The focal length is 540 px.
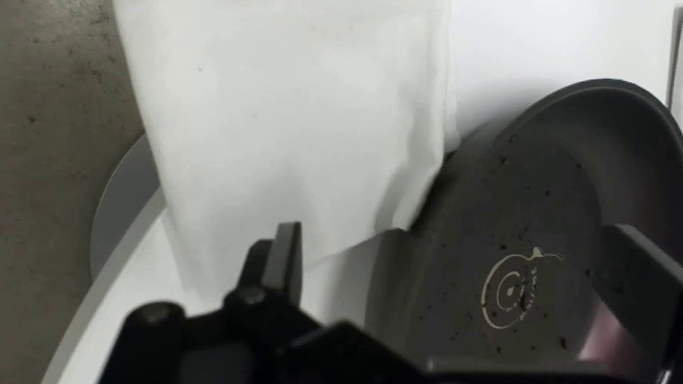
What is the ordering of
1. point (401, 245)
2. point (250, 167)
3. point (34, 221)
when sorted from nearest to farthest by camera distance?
point (250, 167) → point (401, 245) → point (34, 221)

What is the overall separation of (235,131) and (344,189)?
0.216 feet

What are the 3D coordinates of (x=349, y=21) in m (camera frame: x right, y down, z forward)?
(0.004, -0.081, 0.254)

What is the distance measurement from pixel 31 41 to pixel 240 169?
0.768m

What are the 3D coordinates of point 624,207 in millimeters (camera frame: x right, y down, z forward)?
(224, 12, 424)

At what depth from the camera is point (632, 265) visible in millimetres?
142

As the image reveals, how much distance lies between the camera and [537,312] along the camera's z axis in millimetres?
415

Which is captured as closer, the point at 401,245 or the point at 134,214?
the point at 401,245

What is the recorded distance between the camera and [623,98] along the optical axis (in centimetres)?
33.7

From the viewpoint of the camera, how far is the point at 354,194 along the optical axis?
280mm

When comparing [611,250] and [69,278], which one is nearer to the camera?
[611,250]

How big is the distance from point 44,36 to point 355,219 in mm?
777

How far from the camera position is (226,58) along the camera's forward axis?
0.230 m

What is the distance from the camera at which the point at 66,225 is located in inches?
36.55

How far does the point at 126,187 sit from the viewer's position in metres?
0.959

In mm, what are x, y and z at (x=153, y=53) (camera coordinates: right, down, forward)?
(-75, -56, 215)

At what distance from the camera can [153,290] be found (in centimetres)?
26.3

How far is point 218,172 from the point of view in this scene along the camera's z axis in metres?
0.239

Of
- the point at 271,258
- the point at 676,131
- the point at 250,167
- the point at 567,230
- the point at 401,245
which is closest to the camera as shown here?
the point at 271,258

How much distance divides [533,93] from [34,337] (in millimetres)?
945

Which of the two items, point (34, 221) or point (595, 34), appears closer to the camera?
point (595, 34)

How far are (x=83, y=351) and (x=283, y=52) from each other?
16.7 cm

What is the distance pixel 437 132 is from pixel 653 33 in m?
0.266
